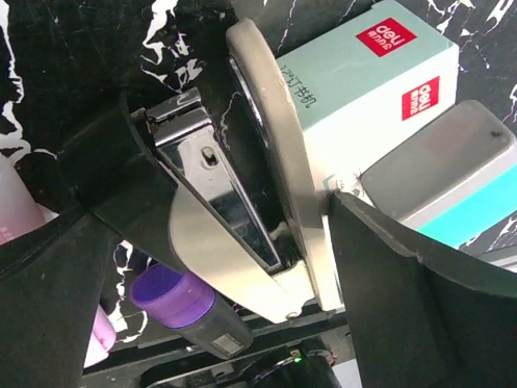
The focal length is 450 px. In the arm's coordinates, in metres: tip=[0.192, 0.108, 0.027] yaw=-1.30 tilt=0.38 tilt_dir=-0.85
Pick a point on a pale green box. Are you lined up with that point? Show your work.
Pale green box: at (353, 81)
Where the gripper would land: (203, 196)
Error right in the picture ≈ 0.042 m
Error up in the picture ≈ 0.042 m
Picture right, in the arm's axes = (cos(yaw), sin(yaw)) = (cos(-1.30), sin(-1.30)) = (0.267, -0.964)
Picture up, in the arm's axes = (-sin(yaw), cos(yaw)) = (0.964, 0.267)
Move = error right × picture right + error up × picture up = 0.042 × (0.267, -0.964) + 0.042 × (0.964, 0.267) = (0.052, -0.029) m
Target = tip + move = (0.192, 0.108) + (0.052, -0.029) = (0.244, 0.079) m
Distance to move = √(0.052² + (-0.029)²) = 0.060 m
Lined up (within 0.02 m)? 0.060 ≥ 0.02, so no
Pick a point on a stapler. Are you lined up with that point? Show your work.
Stapler: at (283, 138)
Where the gripper would land: (203, 196)
Error right in the picture ≈ 0.016 m
Error up in the picture ≈ 0.036 m
Picture right, in the arm's axes = (cos(yaw), sin(yaw)) = (cos(-1.30), sin(-1.30)) = (0.267, -0.964)
Picture up, in the arm's axes = (-sin(yaw), cos(yaw)) = (0.964, 0.267)
Move = error right × picture right + error up × picture up = 0.016 × (0.267, -0.964) + 0.036 × (0.964, 0.267) = (0.039, -0.006) m
Target = tip + move = (0.192, 0.108) + (0.039, -0.006) = (0.231, 0.102) m
Distance to move = √(0.039² + (-0.006)²) = 0.039 m
Lined up (within 0.02 m)? 0.039 ≥ 0.02, so no
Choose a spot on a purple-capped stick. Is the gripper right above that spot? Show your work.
Purple-capped stick: at (176, 294)
Where the gripper would land: (203, 196)
Error right in the picture ≈ -0.012 m
Error up in the picture ≈ -0.052 m
Picture right, in the arm's axes = (cos(yaw), sin(yaw)) = (cos(-1.30), sin(-1.30)) = (0.267, -0.964)
Picture up, in the arm's axes = (-sin(yaw), cos(yaw)) = (0.964, 0.267)
Move = error right × picture right + error up × picture up = -0.012 × (0.267, -0.964) + (-0.052) × (0.964, 0.267) = (-0.053, -0.002) m
Target = tip + move = (0.192, 0.108) + (-0.053, -0.002) = (0.139, 0.106) m
Distance to move = √((-0.053)² + (-0.002)²) = 0.053 m
Lined up (within 0.02 m)? 0.053 ≥ 0.02, so no
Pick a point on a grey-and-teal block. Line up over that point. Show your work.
Grey-and-teal block: at (451, 170)
Where the gripper would land: (203, 196)
Error right in the picture ≈ 0.064 m
Error up in the picture ≈ 0.022 m
Picture right, in the arm's axes = (cos(yaw), sin(yaw)) = (cos(-1.30), sin(-1.30)) = (0.267, -0.964)
Picture up, in the arm's axes = (-sin(yaw), cos(yaw)) = (0.964, 0.267)
Move = error right × picture right + error up × picture up = 0.064 × (0.267, -0.964) + 0.022 × (0.964, 0.267) = (0.038, -0.056) m
Target = tip + move = (0.192, 0.108) + (0.038, -0.056) = (0.230, 0.052) m
Distance to move = √(0.038² + (-0.056)²) = 0.068 m
Lined up already (within 0.02 m)? 0.068 ≥ 0.02, so no
